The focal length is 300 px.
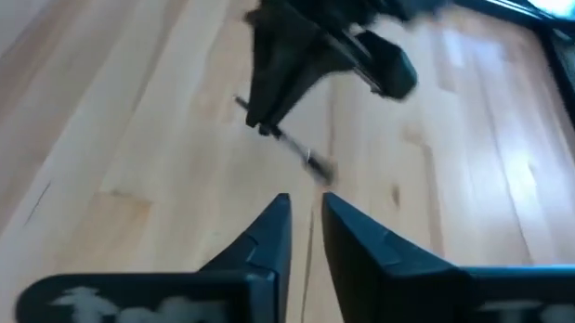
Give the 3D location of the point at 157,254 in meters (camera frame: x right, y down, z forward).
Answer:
(-0.098, 0.070, 0.226)

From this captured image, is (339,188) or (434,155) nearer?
(339,188)

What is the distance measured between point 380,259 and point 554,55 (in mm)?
604

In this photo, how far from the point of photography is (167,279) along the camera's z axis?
0.111ft

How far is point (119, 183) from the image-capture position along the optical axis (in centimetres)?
24.0

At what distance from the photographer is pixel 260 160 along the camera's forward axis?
279 millimetres

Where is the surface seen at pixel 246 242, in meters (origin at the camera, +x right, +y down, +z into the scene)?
(-0.009, 0.018, 0.068)

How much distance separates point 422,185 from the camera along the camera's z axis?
0.31 m

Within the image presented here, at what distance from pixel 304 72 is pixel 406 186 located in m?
0.17

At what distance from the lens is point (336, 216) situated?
0.09 metres

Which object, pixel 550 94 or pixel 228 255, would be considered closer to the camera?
pixel 228 255

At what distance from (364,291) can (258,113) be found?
15.2 centimetres

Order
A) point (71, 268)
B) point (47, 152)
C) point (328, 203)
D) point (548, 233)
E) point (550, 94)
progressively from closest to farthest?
point (328, 203)
point (71, 268)
point (47, 152)
point (548, 233)
point (550, 94)

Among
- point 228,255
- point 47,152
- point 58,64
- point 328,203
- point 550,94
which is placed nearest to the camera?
point 228,255

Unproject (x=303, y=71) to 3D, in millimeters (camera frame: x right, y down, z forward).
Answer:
(10, -60, 199)

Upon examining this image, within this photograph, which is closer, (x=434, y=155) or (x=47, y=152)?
(x=47, y=152)

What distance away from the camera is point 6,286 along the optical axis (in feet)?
0.64

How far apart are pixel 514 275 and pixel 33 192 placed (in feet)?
0.94

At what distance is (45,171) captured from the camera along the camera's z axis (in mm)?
230

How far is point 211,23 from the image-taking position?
336mm

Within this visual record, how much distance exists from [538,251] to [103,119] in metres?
0.44

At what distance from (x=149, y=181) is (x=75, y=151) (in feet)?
0.21

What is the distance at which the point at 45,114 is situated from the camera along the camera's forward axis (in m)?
0.25
